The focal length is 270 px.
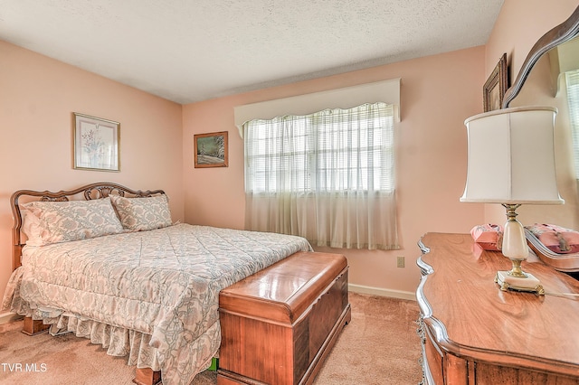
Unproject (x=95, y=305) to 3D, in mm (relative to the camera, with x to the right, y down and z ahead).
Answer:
(-1250, 732, 1765)

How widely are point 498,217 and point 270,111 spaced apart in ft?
8.66

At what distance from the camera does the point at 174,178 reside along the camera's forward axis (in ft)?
13.8

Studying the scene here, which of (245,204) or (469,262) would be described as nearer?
(469,262)

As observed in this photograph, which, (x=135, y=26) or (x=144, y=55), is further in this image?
(x=144, y=55)

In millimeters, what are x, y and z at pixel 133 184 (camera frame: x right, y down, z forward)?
(-2045, -101, 3588)

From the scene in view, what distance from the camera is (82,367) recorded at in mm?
1805

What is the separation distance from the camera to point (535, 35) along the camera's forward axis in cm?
147

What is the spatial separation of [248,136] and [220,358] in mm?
2692

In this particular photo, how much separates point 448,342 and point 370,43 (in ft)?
8.73

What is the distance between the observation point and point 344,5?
6.73ft

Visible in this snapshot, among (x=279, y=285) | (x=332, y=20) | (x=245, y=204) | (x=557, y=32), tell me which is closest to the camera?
(x=557, y=32)

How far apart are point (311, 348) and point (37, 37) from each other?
3.39m

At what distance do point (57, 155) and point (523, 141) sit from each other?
3.69 meters

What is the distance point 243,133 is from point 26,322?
112 inches

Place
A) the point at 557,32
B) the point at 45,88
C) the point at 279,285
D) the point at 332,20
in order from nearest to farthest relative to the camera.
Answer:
1. the point at 557,32
2. the point at 279,285
3. the point at 332,20
4. the point at 45,88

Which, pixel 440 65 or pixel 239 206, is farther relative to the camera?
pixel 239 206

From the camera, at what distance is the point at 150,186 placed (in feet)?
12.5

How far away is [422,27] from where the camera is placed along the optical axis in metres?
2.34

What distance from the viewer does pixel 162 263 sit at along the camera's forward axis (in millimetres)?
1759

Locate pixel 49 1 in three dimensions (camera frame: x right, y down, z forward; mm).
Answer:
(-1716, -1367, 1956)

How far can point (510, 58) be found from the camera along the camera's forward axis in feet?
6.25

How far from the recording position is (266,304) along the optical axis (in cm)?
146
